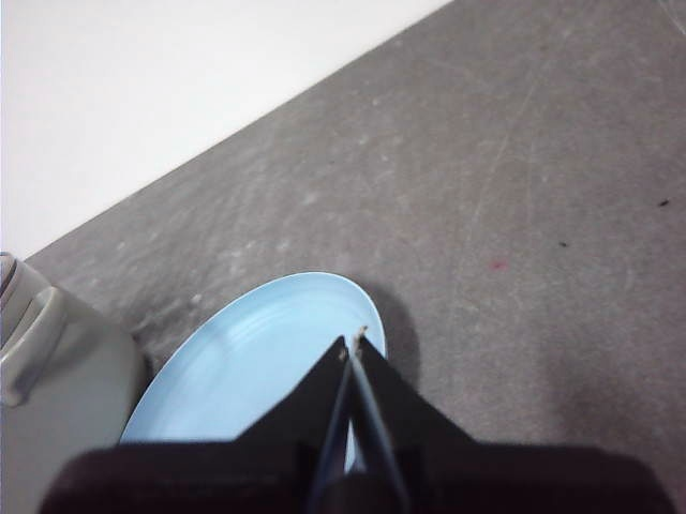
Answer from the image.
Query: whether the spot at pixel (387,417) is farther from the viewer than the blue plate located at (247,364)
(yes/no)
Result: no
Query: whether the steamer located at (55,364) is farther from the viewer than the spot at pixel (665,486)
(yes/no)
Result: yes
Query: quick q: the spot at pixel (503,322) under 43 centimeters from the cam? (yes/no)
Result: yes
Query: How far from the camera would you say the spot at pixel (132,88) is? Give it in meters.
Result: Depth: 0.76 meters.
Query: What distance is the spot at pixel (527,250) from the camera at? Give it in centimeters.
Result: 28 centimeters, roughly.
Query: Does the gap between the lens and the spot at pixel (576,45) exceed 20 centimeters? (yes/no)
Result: yes
